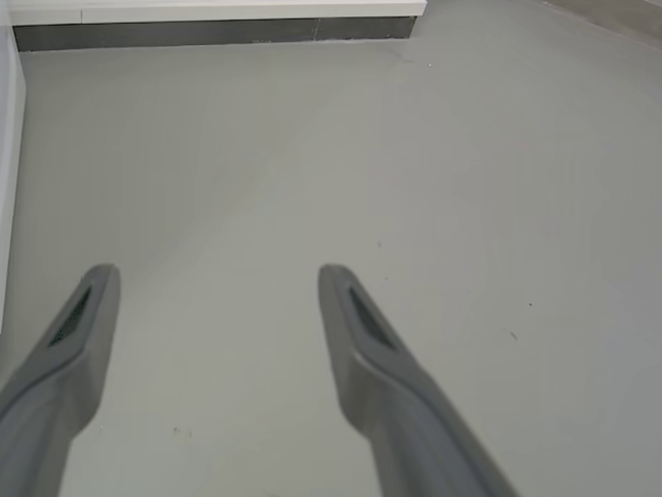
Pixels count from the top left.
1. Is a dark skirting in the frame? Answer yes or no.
yes
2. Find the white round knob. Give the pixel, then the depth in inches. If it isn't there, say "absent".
absent
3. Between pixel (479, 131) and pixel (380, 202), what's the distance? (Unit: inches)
Around 9.7 inches.
